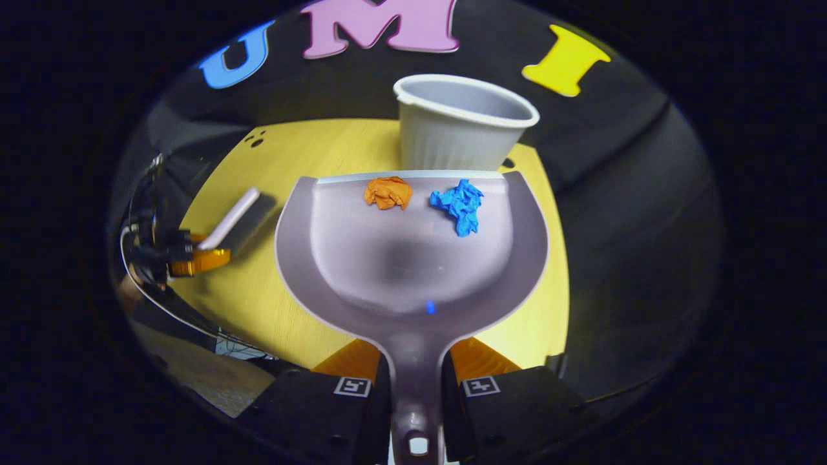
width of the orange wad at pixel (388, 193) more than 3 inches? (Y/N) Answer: N.
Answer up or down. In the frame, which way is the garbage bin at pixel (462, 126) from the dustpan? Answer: Up.
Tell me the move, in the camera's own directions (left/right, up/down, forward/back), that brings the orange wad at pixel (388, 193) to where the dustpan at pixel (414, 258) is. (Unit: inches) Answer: Right 0.9 inches; down 2.5 inches; back 0.3 inches.
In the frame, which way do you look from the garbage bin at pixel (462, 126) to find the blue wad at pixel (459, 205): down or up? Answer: Down.
